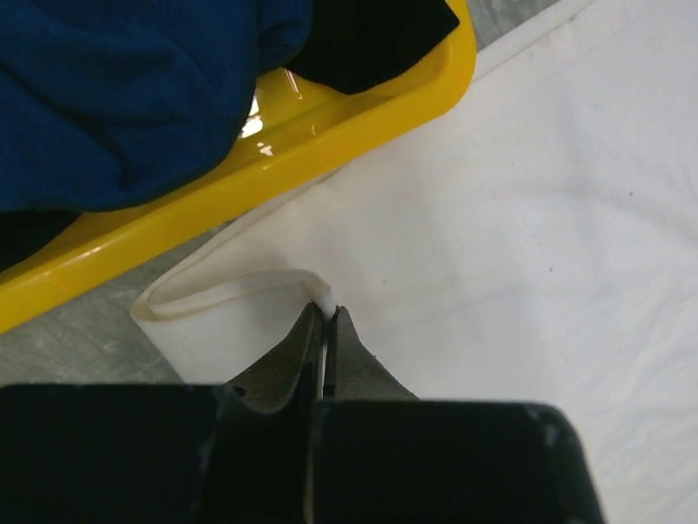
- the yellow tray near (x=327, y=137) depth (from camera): 13.2 centimetres
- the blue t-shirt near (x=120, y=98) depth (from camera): 11.8 centimetres
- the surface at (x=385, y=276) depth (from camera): 22.2 centimetres
